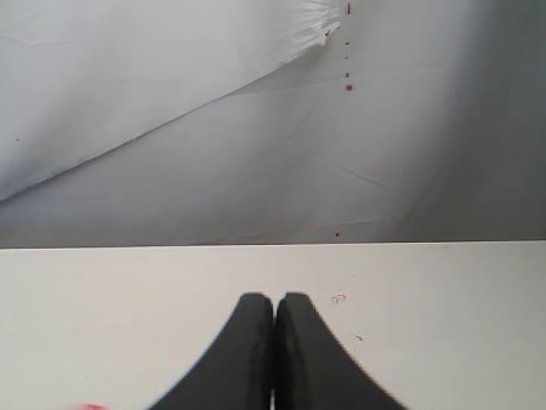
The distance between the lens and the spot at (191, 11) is 32.3 inches.
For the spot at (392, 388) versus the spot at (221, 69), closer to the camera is the spot at (392, 388).
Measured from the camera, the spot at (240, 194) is 36.9 inches away.
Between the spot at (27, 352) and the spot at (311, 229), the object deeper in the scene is the spot at (311, 229).
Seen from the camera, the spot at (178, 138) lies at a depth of 35.3 inches.
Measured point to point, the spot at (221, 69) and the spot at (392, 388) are 21.3 inches apart.
